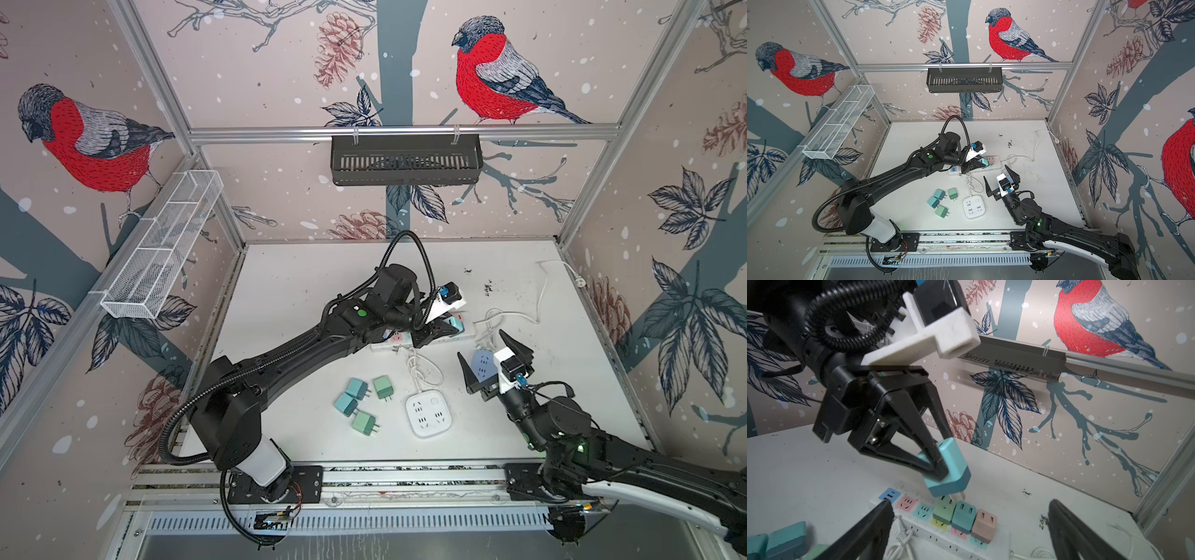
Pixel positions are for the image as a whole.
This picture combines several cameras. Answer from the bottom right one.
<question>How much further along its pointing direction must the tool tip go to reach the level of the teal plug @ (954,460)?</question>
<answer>5.2cm</answer>
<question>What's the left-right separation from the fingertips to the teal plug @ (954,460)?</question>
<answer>left 1.3cm</answer>
